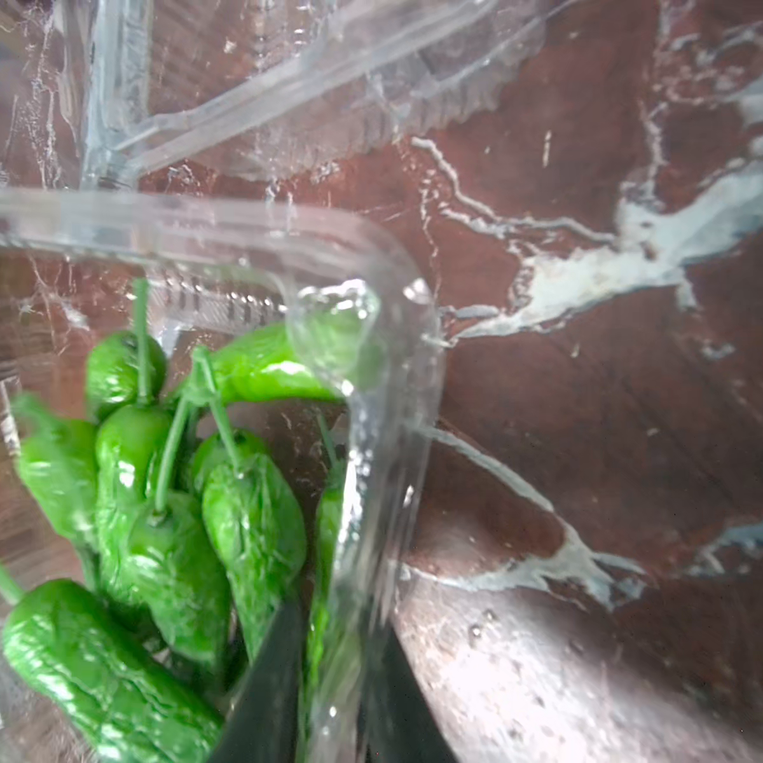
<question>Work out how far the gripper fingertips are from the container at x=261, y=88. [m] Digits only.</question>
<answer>0.177</answer>
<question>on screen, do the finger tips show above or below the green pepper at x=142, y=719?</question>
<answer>above</answer>
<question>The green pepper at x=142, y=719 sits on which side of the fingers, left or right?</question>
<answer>left</answer>
